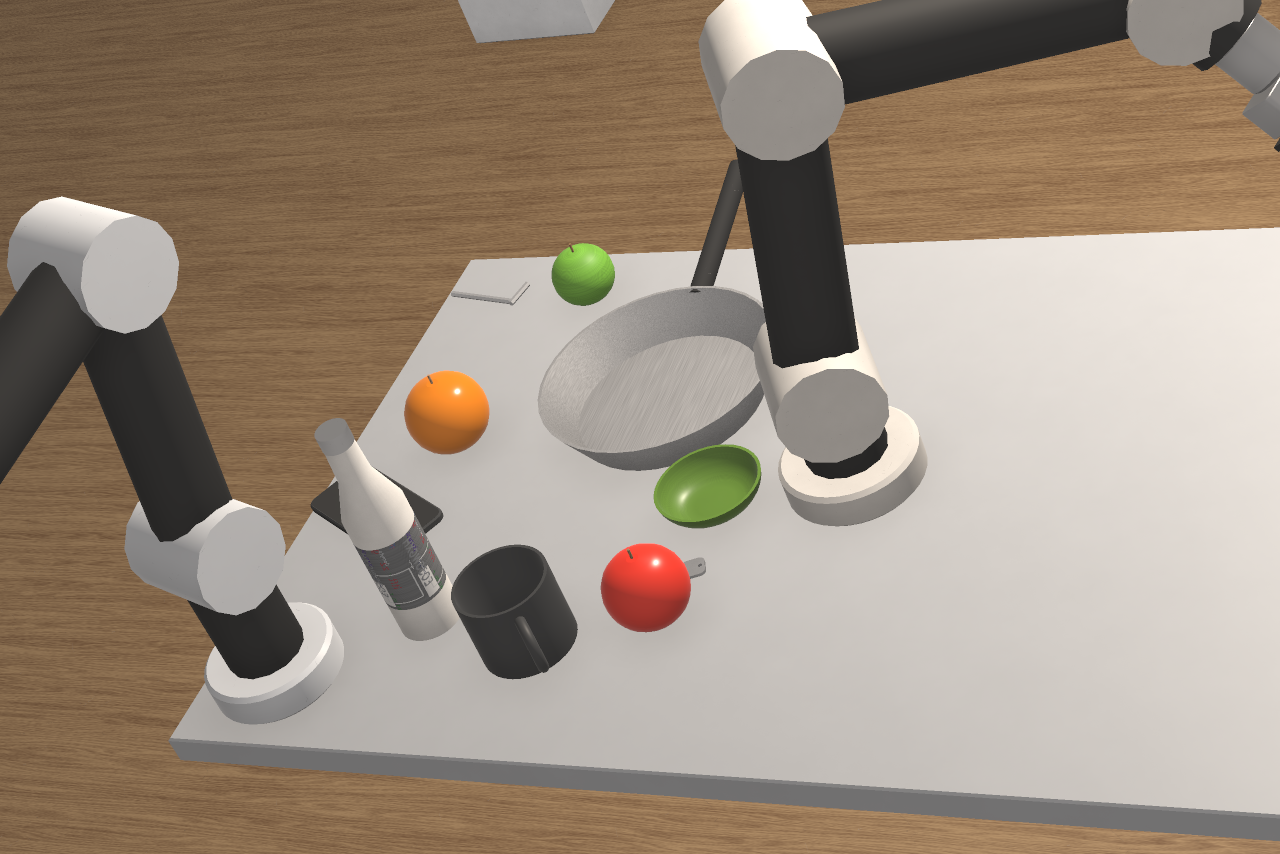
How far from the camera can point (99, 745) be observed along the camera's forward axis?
3551mm

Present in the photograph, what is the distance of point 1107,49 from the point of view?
399.9cm

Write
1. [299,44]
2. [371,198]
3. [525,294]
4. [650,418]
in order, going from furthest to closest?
[299,44], [371,198], [525,294], [650,418]

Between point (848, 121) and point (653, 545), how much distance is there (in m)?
1.931

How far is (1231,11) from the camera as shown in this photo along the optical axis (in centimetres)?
216.4

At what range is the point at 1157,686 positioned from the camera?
204.4 centimetres

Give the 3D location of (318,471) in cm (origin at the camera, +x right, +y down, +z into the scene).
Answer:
(-46.9, 6.5, 386.2)

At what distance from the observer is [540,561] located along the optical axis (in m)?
2.310

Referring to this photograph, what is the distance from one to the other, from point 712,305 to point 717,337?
0.032 metres

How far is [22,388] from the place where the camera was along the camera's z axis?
2084mm

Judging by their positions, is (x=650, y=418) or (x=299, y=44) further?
(x=299, y=44)

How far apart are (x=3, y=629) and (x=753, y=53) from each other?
2135 millimetres

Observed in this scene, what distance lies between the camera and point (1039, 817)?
201.2cm

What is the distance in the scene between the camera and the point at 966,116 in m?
3.991

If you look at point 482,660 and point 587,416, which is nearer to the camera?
point 482,660

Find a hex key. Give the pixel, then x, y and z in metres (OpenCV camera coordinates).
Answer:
[493,298], at (-0.153, -0.134, 2.765)

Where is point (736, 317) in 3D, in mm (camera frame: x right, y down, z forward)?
(93, -106, 2560)

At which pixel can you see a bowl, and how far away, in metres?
[708, 486], 2.410 metres

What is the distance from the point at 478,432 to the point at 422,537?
9.35 inches
